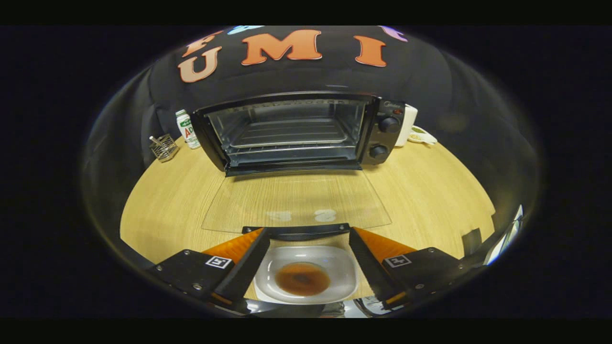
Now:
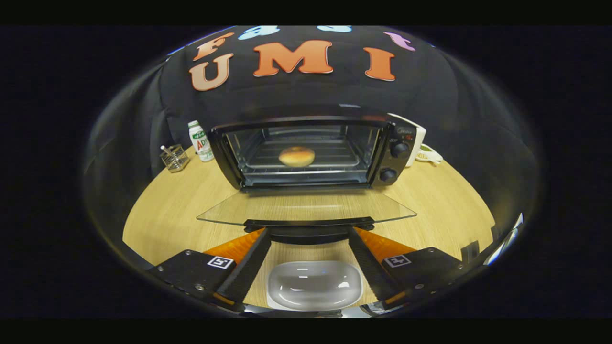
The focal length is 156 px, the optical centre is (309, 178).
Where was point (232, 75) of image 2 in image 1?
[220, 65]
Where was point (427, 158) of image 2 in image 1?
[420, 139]
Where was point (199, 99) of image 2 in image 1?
[188, 90]
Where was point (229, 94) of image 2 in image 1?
[217, 83]
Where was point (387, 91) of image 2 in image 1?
[377, 76]
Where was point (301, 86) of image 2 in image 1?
[289, 72]
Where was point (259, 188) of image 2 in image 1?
[244, 168]
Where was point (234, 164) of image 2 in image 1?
[217, 145]
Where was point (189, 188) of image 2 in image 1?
[177, 176]
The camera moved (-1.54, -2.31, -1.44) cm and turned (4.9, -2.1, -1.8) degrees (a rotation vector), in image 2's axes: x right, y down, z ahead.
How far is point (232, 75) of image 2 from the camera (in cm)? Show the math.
Match in image 1: (220, 65)
Lens distortion: too large to triangulate
Depth by eye ≈ 56.4 cm
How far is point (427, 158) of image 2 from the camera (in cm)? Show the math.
Match in image 1: (420, 139)
Lens distortion: too large to triangulate
Depth by eye ≈ 46.4 cm
